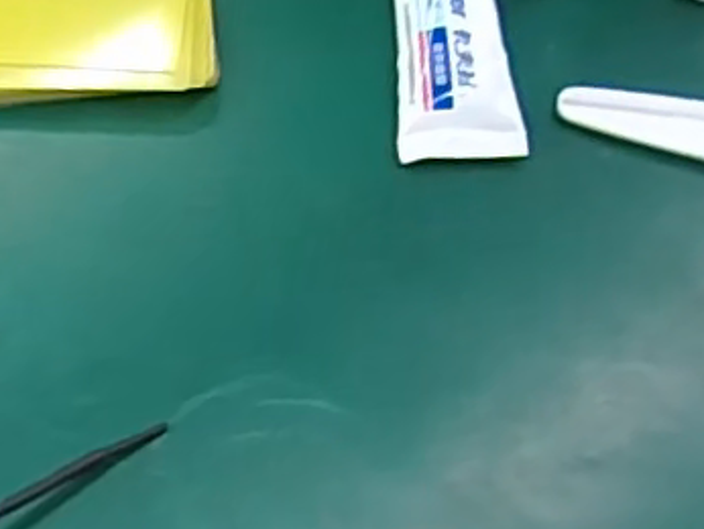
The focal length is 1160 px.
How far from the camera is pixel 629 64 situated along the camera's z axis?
381 mm

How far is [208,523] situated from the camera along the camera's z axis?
12.07 inches

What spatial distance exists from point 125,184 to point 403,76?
9.4 centimetres

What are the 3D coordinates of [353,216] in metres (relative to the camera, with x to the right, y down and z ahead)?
(0.000, -0.015, 0.352)

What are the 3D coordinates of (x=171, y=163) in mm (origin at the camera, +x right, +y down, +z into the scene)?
(-57, -32, 360)

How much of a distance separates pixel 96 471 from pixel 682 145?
199 mm

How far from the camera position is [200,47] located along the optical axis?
0.362 metres

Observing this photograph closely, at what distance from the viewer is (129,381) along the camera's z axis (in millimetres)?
329

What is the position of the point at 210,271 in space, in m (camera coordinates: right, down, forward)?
(-0.042, 0.002, 0.346)

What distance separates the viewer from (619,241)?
0.354 meters

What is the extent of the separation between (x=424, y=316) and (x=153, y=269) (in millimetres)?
82

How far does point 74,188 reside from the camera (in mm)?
354

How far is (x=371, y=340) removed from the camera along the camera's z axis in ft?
1.117

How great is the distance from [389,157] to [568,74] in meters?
0.066

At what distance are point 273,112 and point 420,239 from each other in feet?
0.204

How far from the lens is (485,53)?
36.5 centimetres

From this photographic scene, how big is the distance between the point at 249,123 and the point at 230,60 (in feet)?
0.082

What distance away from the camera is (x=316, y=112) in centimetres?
36.6
